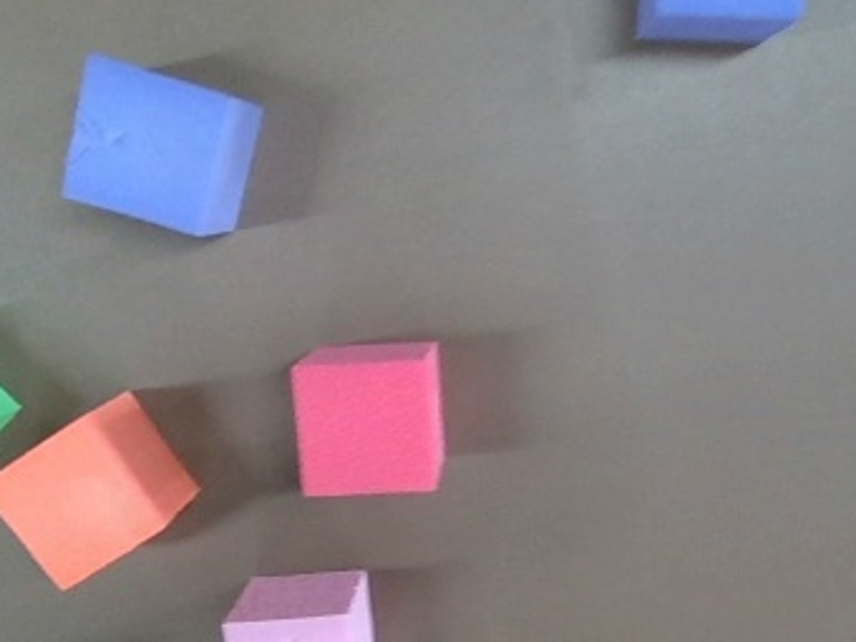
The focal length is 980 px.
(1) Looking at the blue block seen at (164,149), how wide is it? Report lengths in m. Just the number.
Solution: 0.074
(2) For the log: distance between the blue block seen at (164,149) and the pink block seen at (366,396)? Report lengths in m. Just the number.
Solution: 0.132
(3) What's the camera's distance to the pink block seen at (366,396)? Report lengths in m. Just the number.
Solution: 0.429
